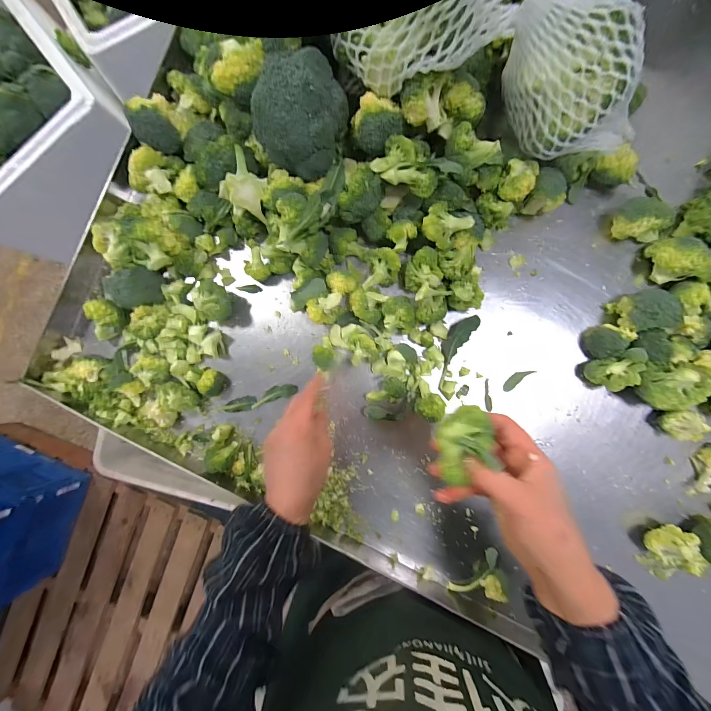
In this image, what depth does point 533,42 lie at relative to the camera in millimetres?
301

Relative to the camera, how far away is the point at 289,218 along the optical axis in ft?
1.18

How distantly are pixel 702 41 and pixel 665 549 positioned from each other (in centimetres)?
65.4

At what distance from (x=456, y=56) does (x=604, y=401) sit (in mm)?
433

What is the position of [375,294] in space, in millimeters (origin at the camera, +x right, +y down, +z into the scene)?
(25, -79, 401)

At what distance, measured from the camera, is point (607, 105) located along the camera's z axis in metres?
0.31

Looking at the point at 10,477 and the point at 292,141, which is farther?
the point at 10,477

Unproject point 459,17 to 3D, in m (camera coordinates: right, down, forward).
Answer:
(0.088, -0.287, 0.262)

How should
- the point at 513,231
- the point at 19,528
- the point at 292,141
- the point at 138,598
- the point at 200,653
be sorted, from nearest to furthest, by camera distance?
the point at 200,653 → the point at 292,141 → the point at 513,231 → the point at 19,528 → the point at 138,598

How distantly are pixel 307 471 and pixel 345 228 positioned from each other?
0.31 meters

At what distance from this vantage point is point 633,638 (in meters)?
0.21

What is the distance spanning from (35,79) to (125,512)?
1.34 m

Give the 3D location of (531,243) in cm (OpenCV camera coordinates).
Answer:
(24.3, -15.5, 42.6)

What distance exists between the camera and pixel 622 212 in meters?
0.39

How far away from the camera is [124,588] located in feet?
3.92

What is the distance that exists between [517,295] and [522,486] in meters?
0.28

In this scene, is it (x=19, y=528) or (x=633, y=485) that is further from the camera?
(x=19, y=528)

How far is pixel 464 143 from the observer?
338mm

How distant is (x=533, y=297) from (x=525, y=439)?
0.25m

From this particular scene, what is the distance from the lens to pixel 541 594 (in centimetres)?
24.9

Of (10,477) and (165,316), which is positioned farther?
(10,477)

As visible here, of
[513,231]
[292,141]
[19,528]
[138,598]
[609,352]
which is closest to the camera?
[292,141]

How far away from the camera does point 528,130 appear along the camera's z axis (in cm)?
35.2
